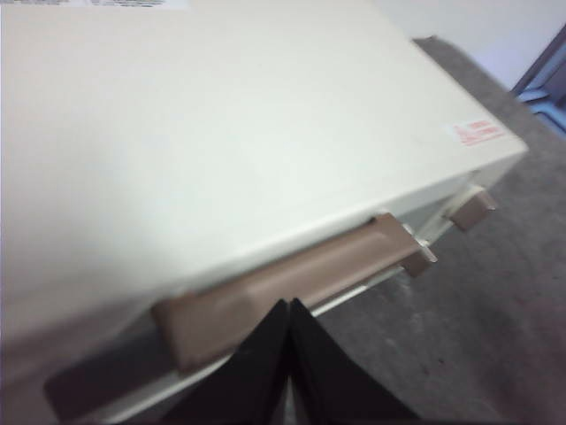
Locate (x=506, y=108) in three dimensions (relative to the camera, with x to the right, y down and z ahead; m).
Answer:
(0.438, -0.212, 0.817)

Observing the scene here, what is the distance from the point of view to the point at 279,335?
9.8cm

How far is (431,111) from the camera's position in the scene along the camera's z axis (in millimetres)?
270

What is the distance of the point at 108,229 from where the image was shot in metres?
0.148

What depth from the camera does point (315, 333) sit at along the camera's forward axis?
0.095m

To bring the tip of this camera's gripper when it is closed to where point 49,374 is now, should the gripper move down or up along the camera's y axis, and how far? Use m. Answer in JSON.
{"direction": "down", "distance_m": 0.031}

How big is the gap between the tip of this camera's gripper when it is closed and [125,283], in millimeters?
59

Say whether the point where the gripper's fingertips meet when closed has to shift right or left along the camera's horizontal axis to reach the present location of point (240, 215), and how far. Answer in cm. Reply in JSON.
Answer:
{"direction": "left", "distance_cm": 2.2}

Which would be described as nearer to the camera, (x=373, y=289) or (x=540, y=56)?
(x=373, y=289)

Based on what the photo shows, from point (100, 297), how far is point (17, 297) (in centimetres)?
2.4

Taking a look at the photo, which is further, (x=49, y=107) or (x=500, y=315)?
(x=500, y=315)

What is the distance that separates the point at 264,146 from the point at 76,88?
92 millimetres

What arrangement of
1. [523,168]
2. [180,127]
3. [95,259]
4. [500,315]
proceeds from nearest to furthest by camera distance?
1. [95,259]
2. [180,127]
3. [500,315]
4. [523,168]

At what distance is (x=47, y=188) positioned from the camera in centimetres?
15.2

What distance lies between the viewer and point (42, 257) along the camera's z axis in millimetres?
135

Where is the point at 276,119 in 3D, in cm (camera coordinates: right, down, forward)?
(-0.7, -5.1, 21.7)

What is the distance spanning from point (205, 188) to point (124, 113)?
5.6cm

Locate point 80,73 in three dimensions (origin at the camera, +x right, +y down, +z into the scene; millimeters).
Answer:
(-102, -69, 198)

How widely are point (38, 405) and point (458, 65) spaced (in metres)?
0.938

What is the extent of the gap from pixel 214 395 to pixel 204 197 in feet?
0.348

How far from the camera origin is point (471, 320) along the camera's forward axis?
1.460ft

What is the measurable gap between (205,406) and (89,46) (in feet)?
0.679

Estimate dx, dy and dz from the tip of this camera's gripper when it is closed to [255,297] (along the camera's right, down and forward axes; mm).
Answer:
(-15, 5, 40)

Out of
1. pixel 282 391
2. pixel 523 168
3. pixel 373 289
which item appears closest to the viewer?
pixel 282 391

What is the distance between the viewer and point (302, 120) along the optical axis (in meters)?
0.222

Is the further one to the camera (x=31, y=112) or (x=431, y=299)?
(x=431, y=299)

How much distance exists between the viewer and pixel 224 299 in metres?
0.158
